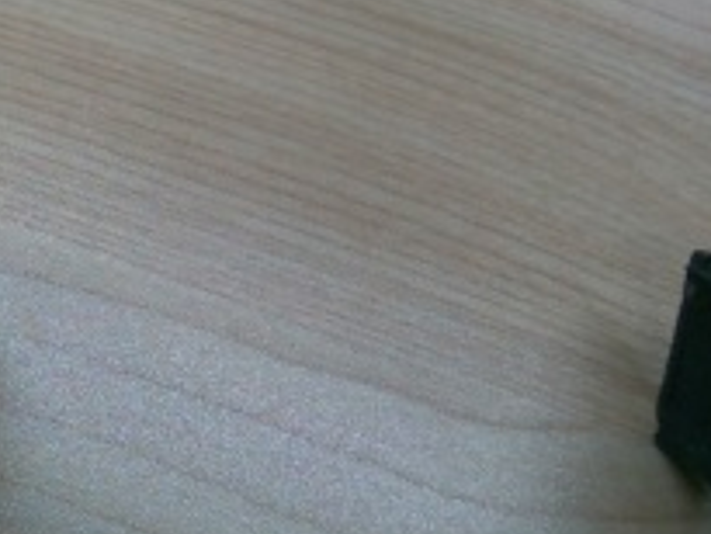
range to the point at (605, 393) = 106 millimetres
the point at (473, 466) observed depth = 99 millimetres
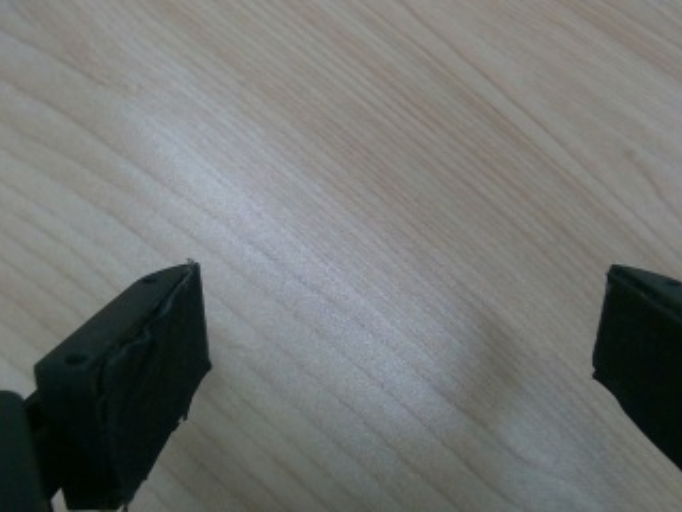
range to the point at (416, 99) = 143 millimetres
the point at (461, 184) observed depth = 136 millimetres
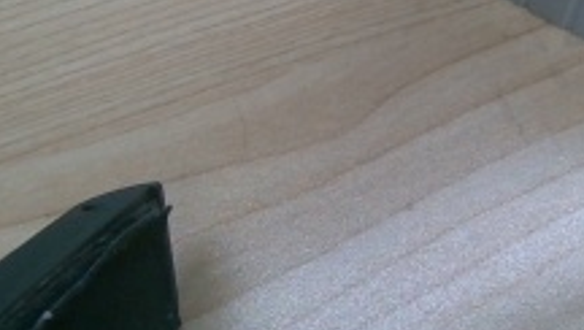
range to the point at (317, 33) = 157 millimetres
the point at (515, 55) observed depth = 146 millimetres
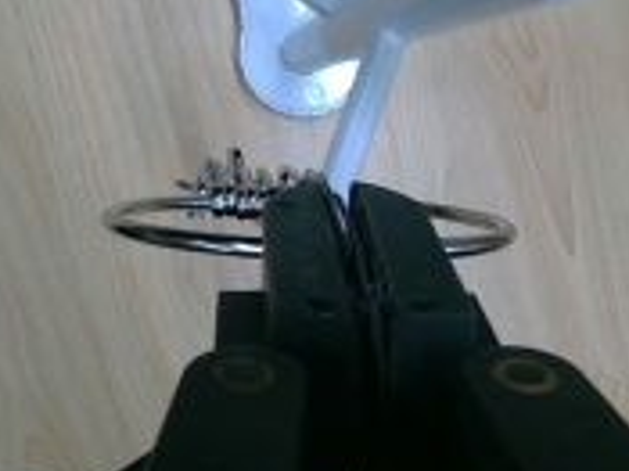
range to the point at (62, 59) = 342 millimetres
the point at (555, 404) observed depth = 70 millimetres
